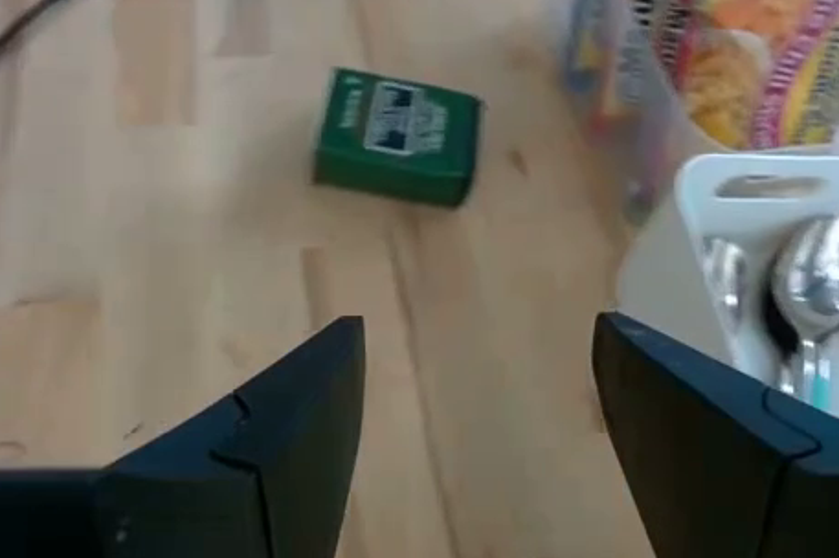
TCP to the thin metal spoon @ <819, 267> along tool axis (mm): 172
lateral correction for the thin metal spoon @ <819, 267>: right
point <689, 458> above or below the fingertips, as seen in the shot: below
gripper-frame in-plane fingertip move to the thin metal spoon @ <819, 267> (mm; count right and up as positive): (176, -55)
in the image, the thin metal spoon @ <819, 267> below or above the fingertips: above
